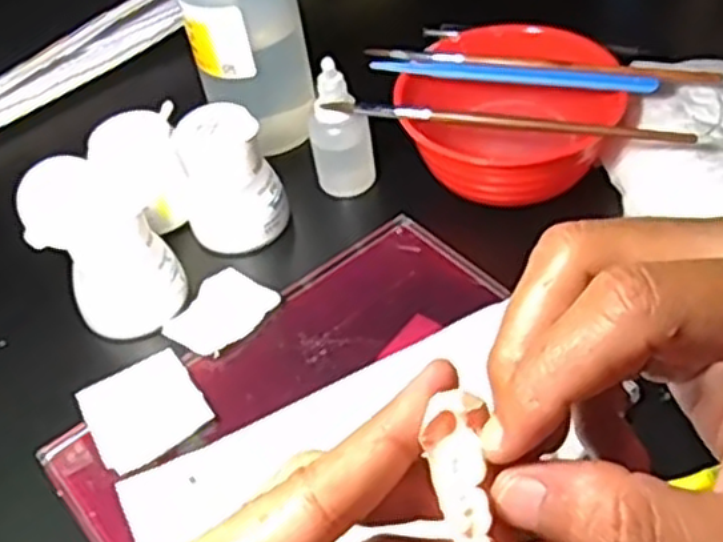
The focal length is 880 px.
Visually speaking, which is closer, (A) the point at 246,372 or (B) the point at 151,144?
(A) the point at 246,372

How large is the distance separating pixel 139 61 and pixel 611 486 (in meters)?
0.452

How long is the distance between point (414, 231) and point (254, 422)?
0.125 metres

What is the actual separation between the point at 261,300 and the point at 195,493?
0.321 ft

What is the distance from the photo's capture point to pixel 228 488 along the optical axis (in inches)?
13.42

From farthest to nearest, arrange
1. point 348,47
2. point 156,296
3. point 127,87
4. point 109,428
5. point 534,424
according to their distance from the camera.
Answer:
point 348,47, point 127,87, point 156,296, point 109,428, point 534,424

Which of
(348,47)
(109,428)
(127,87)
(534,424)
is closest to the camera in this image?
(534,424)

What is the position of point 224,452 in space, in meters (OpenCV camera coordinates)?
(-0.054, 0.072, 0.356)

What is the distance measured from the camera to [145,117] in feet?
1.458

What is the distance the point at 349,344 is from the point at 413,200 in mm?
119

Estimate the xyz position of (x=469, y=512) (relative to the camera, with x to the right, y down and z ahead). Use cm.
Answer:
(2.4, 5.3, 19.6)

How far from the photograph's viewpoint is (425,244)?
424 mm

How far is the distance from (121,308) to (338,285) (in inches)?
3.94

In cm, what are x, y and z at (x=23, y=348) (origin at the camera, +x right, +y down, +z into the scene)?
(-15.8, 3.6, 42.1)

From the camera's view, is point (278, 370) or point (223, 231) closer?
point (278, 370)

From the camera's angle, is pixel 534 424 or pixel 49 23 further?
pixel 49 23

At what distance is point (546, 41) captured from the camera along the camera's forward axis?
45.1cm

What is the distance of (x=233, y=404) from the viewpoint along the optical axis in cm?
37.4

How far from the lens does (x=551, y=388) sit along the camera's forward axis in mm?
187

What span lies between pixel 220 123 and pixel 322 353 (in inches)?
4.89

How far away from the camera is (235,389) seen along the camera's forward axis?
14.91 inches

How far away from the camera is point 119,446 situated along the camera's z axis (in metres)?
0.359

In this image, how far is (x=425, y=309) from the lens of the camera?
400 mm
